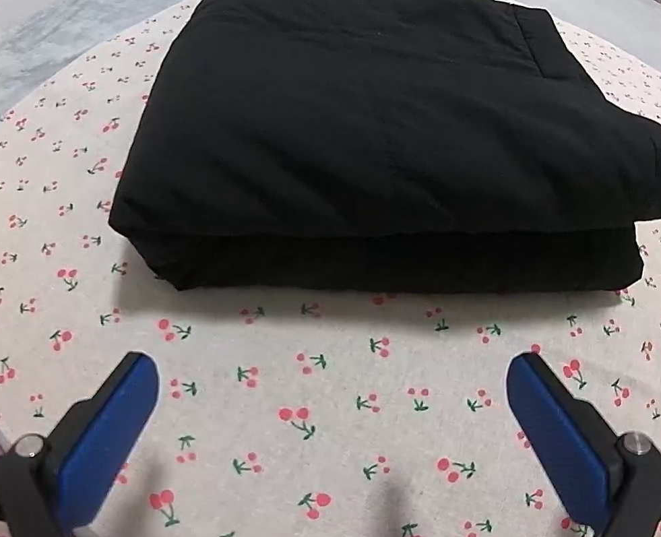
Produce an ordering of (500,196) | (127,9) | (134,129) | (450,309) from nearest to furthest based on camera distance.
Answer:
(500,196) < (450,309) < (134,129) < (127,9)

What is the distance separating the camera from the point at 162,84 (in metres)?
0.184

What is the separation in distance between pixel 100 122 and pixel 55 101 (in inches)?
3.65

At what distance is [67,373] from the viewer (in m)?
0.200

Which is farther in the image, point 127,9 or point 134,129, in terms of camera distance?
point 127,9

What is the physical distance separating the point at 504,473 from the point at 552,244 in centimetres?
13.2

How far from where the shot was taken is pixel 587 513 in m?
0.065

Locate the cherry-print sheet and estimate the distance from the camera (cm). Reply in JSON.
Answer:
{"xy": [307, 422], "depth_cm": 19.7}

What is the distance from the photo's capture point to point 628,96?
394mm

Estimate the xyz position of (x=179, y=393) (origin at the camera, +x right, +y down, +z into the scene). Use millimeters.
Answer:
(-79, 67, 202)

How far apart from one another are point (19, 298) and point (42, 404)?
0.079 metres

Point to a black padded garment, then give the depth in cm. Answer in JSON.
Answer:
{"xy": [387, 133], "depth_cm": 17.3}

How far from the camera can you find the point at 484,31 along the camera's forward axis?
9.77 inches

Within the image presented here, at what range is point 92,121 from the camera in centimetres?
31.2

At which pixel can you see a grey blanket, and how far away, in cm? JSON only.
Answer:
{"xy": [31, 32], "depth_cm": 41.9}

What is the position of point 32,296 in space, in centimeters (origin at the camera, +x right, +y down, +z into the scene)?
(-19.8, 2.1, 22.3)

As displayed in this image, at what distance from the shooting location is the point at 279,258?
0.225m

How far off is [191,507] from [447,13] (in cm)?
34.6

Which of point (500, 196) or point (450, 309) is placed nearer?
point (500, 196)

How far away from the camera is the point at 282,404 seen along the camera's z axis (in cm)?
20.2
